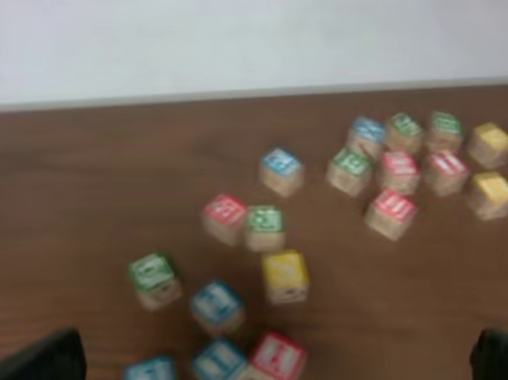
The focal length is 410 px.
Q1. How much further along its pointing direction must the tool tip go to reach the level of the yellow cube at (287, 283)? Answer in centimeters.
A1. 20.1cm

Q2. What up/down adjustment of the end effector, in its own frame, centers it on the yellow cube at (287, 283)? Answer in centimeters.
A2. down by 13.0cm

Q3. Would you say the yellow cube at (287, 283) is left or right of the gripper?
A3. right

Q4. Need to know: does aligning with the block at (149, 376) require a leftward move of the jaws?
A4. yes

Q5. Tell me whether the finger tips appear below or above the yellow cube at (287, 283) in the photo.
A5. below

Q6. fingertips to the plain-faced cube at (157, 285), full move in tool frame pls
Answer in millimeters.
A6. left by 95mm, then down by 128mm, then forward by 196mm

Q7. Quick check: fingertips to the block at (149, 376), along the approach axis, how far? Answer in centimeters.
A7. 13.0cm

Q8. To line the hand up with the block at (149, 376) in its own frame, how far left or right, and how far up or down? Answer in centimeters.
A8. left by 8.7cm, then down by 15.8cm

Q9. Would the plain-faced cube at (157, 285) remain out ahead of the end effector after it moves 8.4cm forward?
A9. yes

